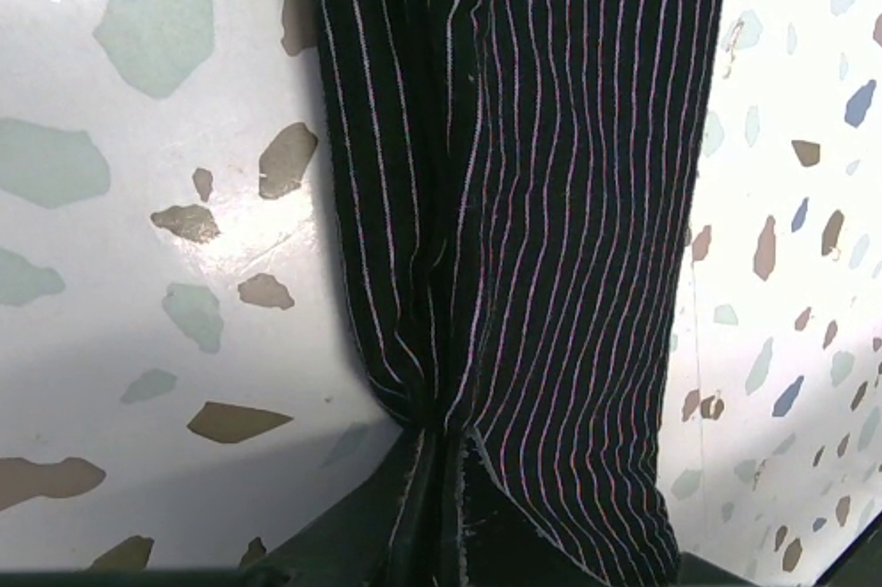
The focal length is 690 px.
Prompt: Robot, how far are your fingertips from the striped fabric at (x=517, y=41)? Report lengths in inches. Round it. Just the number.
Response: 3

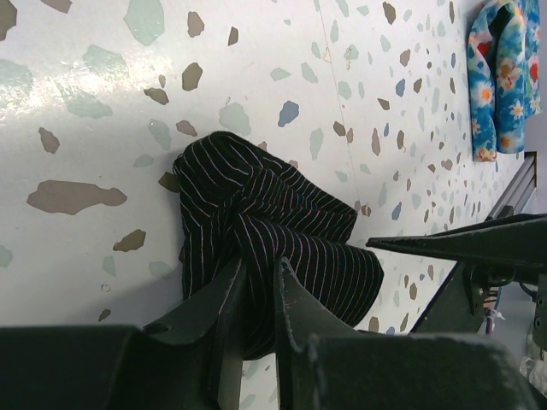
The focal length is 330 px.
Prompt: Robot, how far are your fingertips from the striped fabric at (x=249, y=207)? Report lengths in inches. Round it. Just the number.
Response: 1

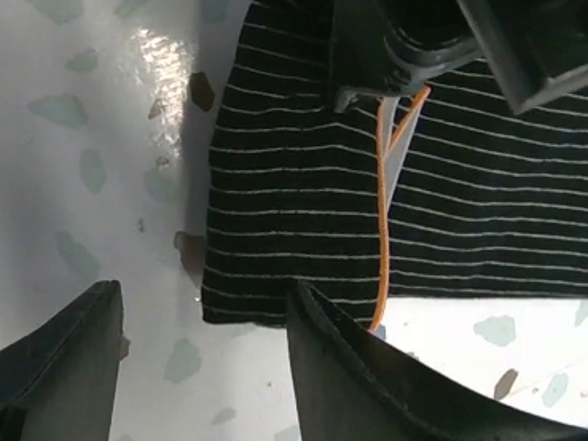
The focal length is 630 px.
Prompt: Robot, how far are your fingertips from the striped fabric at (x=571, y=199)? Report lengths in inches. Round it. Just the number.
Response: 5

